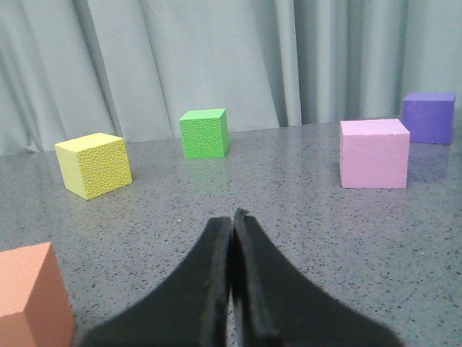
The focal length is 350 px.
Input: Is the yellow cube at 94,160's width bigger than 4 cm?
Output: yes
Input: how far away is the pink cube at 374,146 from the yellow cube at 94,160
I need it in cm.
Output: 30.7 cm
Input: How far away from the viewer does the yellow cube at 94,160 sit in cm?
Output: 41.0 cm
Input: Distance from the purple cube at 427,111 to the orange cube at 36,312 in cm?
Output: 48.8 cm
Input: Which would the camera see as farther away: the purple cube at 427,111 or the pink cube at 374,146?
Output: the purple cube
